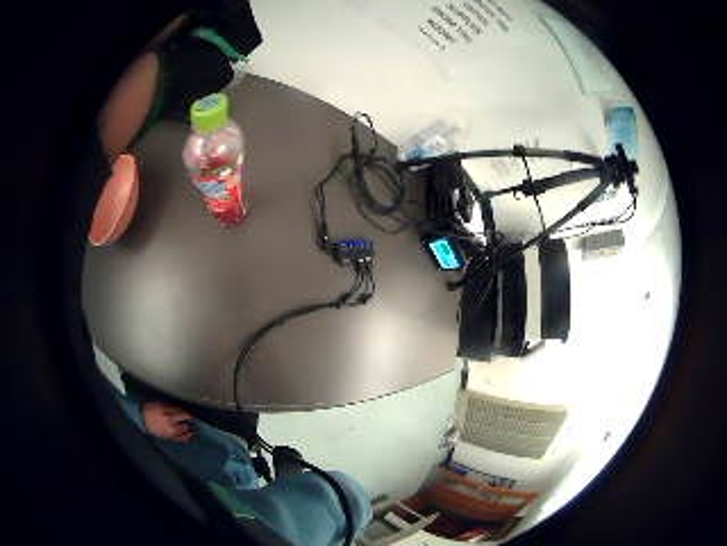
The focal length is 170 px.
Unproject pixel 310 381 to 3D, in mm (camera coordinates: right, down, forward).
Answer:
(-106, 212, 260)

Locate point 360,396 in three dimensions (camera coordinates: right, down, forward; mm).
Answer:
(-19, 285, 304)

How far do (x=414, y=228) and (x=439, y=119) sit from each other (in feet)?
1.078

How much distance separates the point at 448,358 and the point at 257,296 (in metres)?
0.565

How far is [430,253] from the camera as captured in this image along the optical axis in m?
0.498

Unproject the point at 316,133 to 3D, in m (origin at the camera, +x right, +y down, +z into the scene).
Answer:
(-0.129, -0.322, 0.348)

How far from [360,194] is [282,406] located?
0.470 metres

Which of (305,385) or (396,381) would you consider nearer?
(305,385)

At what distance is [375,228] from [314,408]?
409 mm

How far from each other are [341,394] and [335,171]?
18.44 inches

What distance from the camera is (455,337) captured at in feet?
1.700

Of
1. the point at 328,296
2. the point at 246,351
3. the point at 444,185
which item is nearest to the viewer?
the point at 246,351

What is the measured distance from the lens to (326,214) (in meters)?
0.342

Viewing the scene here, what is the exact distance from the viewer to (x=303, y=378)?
0.254 m

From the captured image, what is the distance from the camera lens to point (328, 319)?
302mm

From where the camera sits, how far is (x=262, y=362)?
0.732 feet

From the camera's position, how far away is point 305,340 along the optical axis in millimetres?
272

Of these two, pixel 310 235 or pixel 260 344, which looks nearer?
pixel 260 344

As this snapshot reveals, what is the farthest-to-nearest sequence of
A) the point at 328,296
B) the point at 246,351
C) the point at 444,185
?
the point at 444,185, the point at 328,296, the point at 246,351

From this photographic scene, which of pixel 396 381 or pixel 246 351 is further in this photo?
pixel 396 381

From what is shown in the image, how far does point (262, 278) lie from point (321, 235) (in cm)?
13.5

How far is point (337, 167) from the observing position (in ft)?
1.144

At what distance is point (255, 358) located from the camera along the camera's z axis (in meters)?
0.218
